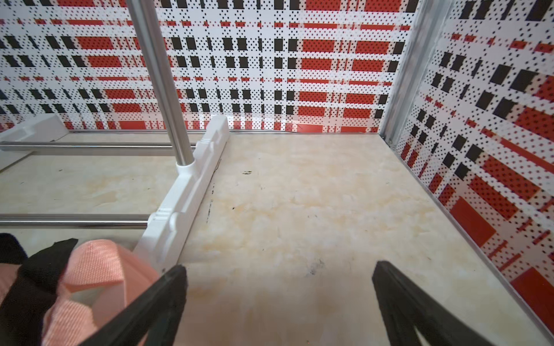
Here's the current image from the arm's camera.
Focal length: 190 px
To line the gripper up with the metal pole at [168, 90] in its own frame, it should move 13 cm to the left and 7 cm up.
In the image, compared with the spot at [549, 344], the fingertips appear higher.
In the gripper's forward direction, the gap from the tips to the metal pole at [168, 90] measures 17 cm.
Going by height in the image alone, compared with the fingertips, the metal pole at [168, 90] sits higher.
